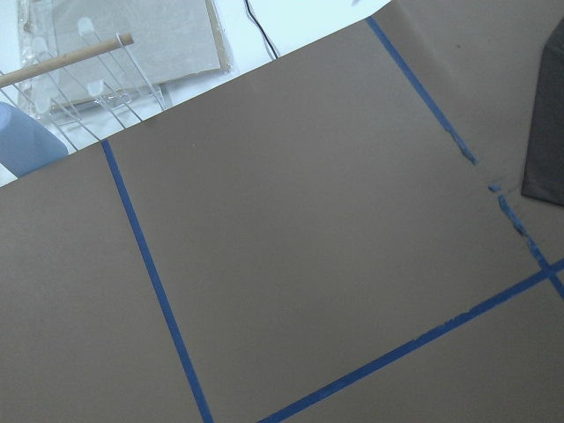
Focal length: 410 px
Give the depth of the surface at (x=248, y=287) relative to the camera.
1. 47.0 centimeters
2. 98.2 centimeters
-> 1. 47.0 centimeters
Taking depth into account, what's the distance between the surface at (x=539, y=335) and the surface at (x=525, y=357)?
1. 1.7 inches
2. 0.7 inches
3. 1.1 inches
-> 3. 1.1 inches
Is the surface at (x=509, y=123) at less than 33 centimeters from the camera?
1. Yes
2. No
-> 2. No
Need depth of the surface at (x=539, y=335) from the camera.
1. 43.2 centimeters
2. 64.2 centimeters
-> 1. 43.2 centimeters
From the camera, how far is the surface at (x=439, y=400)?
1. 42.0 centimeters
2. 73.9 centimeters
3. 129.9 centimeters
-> 1. 42.0 centimeters
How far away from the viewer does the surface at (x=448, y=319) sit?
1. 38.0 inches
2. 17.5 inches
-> 2. 17.5 inches
